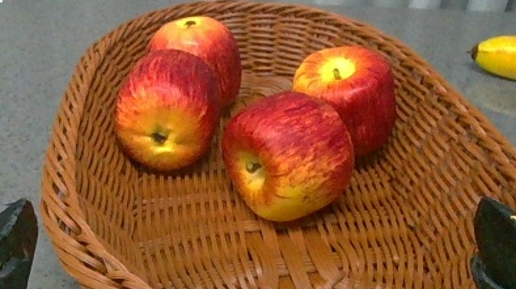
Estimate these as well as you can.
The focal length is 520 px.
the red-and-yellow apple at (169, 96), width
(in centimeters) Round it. 6 cm
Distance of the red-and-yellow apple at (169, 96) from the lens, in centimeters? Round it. 30 cm
